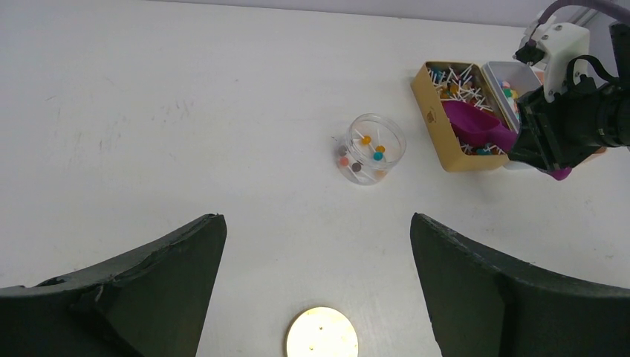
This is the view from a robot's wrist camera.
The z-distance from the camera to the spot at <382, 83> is 57.4cm.
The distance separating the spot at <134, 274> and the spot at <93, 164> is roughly 39.8cm.
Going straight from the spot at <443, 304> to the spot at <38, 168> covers 47.1cm.
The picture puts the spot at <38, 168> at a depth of 38.2cm.
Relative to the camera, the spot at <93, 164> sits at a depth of 39.8cm.
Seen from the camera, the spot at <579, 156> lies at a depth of 36.9cm.
